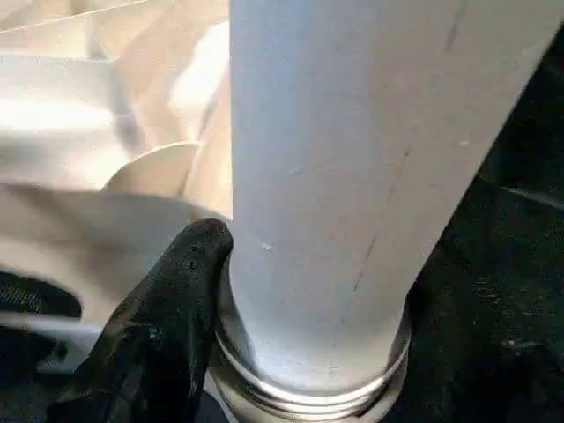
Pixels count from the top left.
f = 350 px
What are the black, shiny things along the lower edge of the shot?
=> Gripper fingers
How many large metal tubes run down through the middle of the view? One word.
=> One
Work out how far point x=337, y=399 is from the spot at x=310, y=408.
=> 0.7 cm
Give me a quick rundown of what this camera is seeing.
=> A wide silver-grey cylinder runs down from the top of the frame and ends in a ringed metal rim near the bottom. Dark, glossy gripper fingers sit on either side of it. Behind it on the left are pale, overlapping curved surfaces, and the right side is mostly black.
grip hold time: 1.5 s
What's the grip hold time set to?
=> 1.5 s
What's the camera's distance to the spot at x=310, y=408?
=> 8.2 cm
